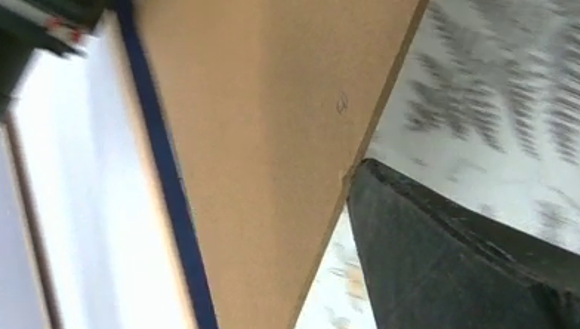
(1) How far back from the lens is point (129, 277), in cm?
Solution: 52.1
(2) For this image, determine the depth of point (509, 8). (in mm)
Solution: 234
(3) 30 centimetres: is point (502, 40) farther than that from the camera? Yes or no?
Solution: No.
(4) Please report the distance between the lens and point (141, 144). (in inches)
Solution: 16.6
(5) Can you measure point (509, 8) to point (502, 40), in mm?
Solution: 12
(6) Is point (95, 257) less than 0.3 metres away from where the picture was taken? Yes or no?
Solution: No.
